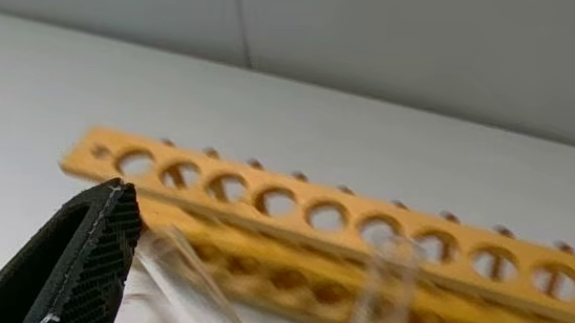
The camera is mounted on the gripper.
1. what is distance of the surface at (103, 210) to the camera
0.114 m.
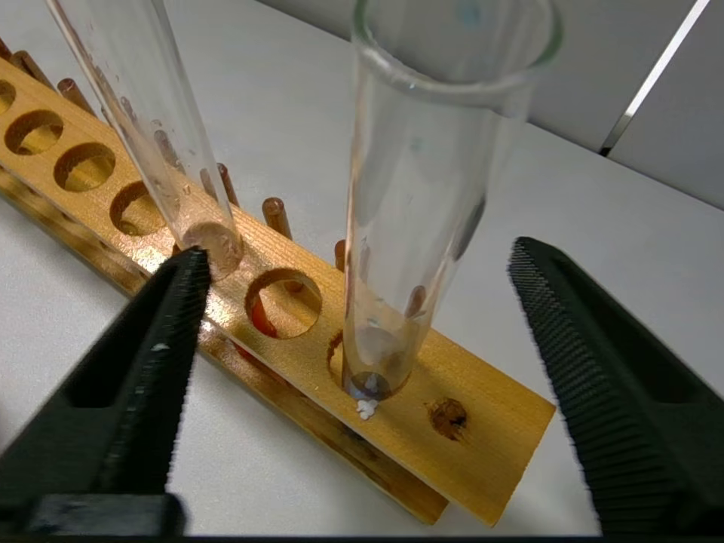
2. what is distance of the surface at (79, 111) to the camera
0.175 m.
